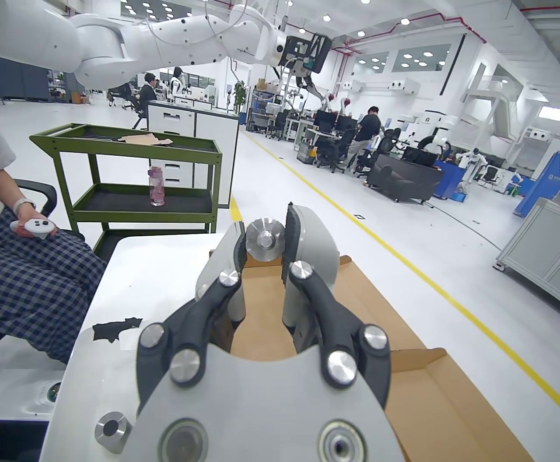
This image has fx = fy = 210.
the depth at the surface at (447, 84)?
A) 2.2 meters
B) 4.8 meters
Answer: B)
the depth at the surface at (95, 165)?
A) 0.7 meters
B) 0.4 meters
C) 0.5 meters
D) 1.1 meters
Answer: D)
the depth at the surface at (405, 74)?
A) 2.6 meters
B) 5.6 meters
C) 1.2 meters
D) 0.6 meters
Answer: B)
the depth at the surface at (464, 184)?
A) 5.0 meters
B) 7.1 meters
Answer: A)
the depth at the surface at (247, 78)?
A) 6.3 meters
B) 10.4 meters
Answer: A)
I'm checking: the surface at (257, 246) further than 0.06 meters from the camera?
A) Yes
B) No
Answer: A)
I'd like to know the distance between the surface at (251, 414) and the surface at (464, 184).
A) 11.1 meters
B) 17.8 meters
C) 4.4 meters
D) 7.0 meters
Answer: D)
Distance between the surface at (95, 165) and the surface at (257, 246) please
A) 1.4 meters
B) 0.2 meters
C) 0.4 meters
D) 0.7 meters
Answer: A)
